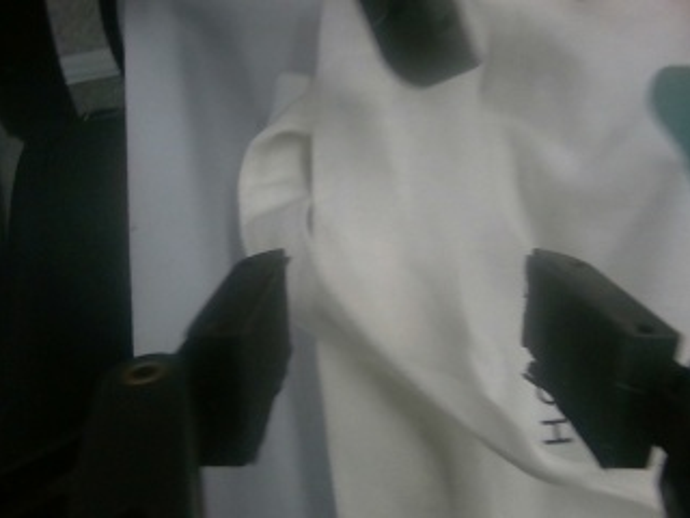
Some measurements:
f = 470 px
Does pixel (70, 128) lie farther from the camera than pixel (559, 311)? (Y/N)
Y

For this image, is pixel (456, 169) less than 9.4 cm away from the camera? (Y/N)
N

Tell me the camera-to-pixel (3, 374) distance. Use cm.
24.5

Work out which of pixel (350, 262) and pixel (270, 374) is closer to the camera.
pixel (270, 374)

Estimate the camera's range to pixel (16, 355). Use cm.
24.9

